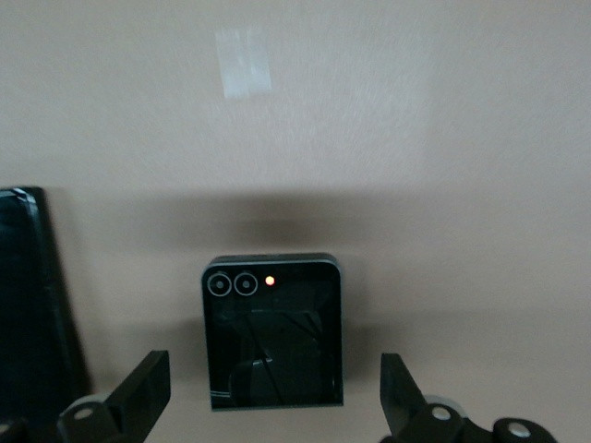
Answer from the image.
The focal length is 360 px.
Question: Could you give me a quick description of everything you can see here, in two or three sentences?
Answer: A glossy black device with two round camera lenses and a small glowing light rests on a plain, pale surface, between two dark gripper fingers. Part of another shiny black object shows at the left edge. A pale patch that looks like tape is stuck to the surface.

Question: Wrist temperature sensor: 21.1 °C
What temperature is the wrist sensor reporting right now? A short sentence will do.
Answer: The wrist sensor reads 21.1 °C.

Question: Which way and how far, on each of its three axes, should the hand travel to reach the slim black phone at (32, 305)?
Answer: Left by 12.8 cm, up by 1.9 cm and forward by 2.1 cm.

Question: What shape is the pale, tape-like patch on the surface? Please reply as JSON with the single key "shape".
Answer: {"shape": "rectangle"}

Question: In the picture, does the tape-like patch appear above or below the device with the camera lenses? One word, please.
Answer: Above

